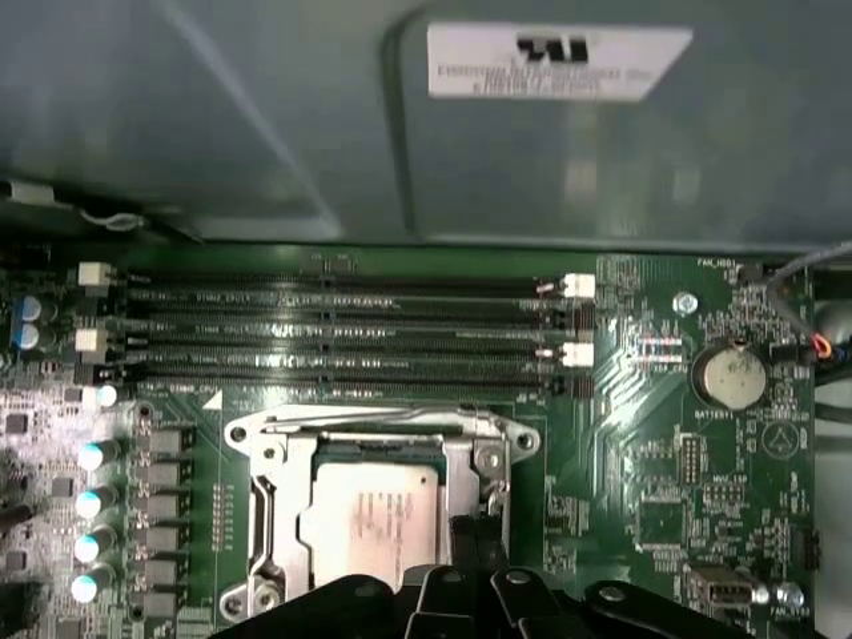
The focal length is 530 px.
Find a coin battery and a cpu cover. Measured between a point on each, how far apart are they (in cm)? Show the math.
Coin battery: pixel (728, 378), depth: about 16.7 cm
Cpu cover: pixel (274, 458), depth: about 16.7 cm
Gap across the image: about 14.7 cm
Depth gap = 16.7 - 16.7 = 0.0 cm
Total distance = sqrt(gap across the image^2 + depth gap^2) = sqrt(14.7^2 + 0.0^2) = 14.7 cm
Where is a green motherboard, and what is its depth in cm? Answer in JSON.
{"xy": [638, 439], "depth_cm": 17.2}
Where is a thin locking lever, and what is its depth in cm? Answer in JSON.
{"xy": [360, 420], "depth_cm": 17.1}
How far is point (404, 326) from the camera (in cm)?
17.2
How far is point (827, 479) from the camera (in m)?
0.185
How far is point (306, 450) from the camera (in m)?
0.165
